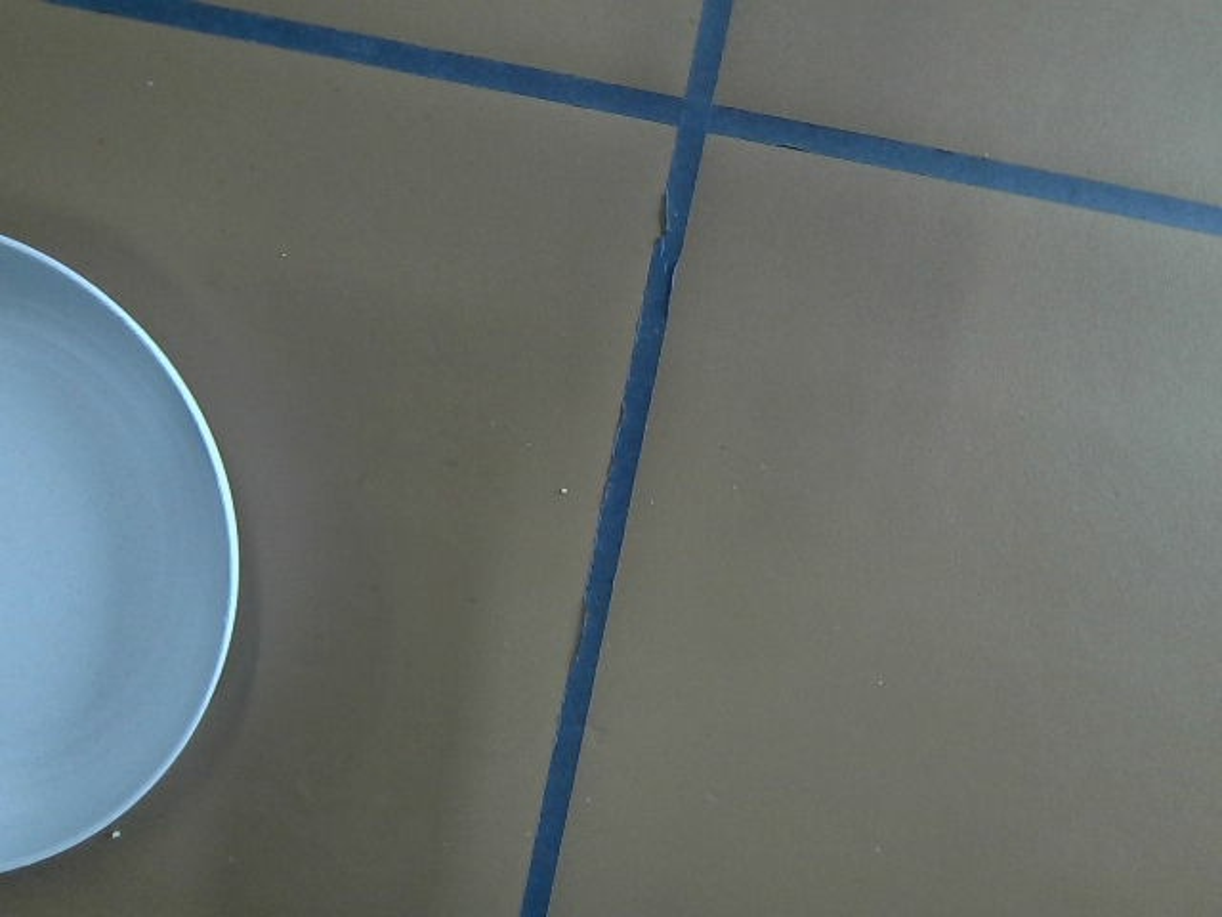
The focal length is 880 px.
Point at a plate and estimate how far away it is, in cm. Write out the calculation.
Pixel: (117, 505)
Edges: (119, 308), (119, 814)
Size in pixels = 814 − 308 = 506 px
True size ≈ 17.8 cm
Depth = focal length × true size / size in pixels = 880 × 17.8 / 506 = 31.0 cm
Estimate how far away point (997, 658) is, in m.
0.327
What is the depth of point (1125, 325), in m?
0.318
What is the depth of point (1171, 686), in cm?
32.8
